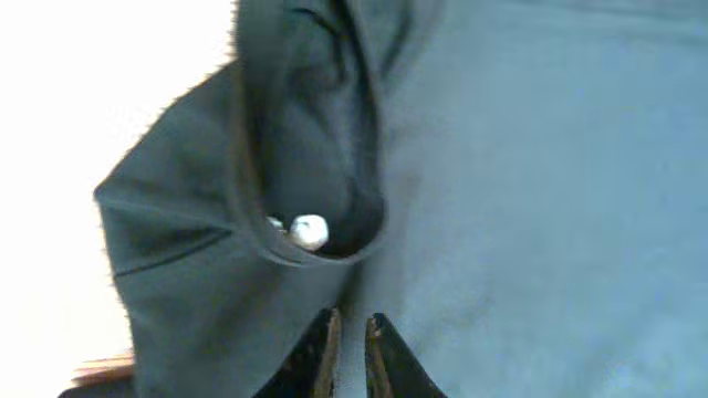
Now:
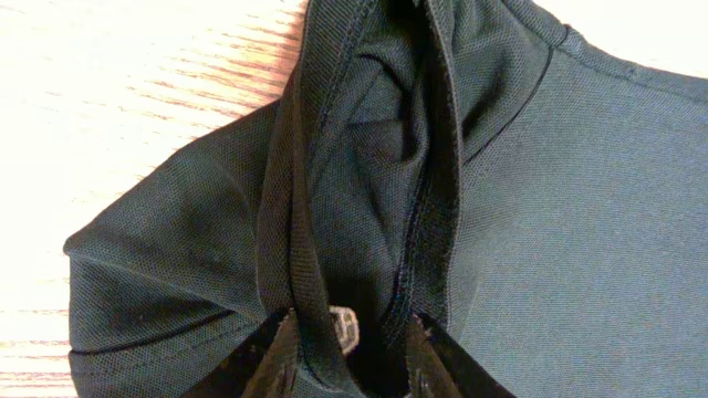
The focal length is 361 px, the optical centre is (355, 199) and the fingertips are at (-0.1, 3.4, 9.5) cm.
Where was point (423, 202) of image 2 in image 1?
[357, 119]
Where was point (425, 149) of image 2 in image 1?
[355, 79]
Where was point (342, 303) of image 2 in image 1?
[310, 212]
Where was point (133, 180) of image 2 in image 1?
[135, 138]
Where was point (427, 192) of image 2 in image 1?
[361, 112]
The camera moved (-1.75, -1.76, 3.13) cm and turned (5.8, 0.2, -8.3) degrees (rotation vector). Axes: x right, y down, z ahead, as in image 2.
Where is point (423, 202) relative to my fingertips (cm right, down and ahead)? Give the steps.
Match in image 1: (357, 119)
Lens distortion: small
Corrected for the turn = (357, 119) rotated by (-5.8, -0.2, 8.3) degrees = (364, 158)
Disparity in x = 364 - 423 = -59 px
Pixels from centre = 364 - 355 = 9 px
Depth = (focal length · move right - pixels from centre · move ahead) / disparity = (361 · (-1.75) - 9 · 3.13) / (-59) = (-631.75 - 28.17) / (-59) = -659.92 / (-59) = 11.2 cm
Right of the camera = (x - centre x) · depth / focal length = (423 - 355) · 11.2 / 361 = 2.1 cm
Down from the camera = (y - centre y) · depth / focal length = (202 - 199) · 11.2 / 361 = 0.1 cm
From the fingertips = (right, down, depth) - fingertips = (2.1, 0.1, 11.2) - (-0.1, 3.4, 9.5) = (2.2, -3.3, 1.7) cm
If I closed now, would that point be between the fingertips? no
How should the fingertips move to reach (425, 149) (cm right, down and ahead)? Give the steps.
Match in image 1: (355, 79)
Lens distortion: small
Corrected for the turn = (355, 79) rotated by (-5.8, -0.2, 8.3) degrees = (368, 119)
Disparity in x = 368 - 425 = -57 px
Pixels from centre = 368 - 355 = 13 px
Depth = (focal length · move right - pixels from centre · move ahead) / disparity = (361 · (-1.75) - 13 · 3.13) / (-57) = (-631.75 - 40.69) / (-57) = -672.44 / (-57) = 11.8 cm
Right of the camera = (x - centre x) · depth / focal length = (425 - 355) · 11.8 / 361 = 2.3 cm
Down from the camera = (y - centre y) · depth / focal length = (149 - 199) · 11.8 / 361 = -1.6 cm
From the fingertips = (right, down, depth) - fingertips = (2.3, -1.6, 11.8) - (-0.1, 3.4, 9.5) = (2.4, -5.0, 2.3) cm
If I closed now, would that point be between the fingertips? no
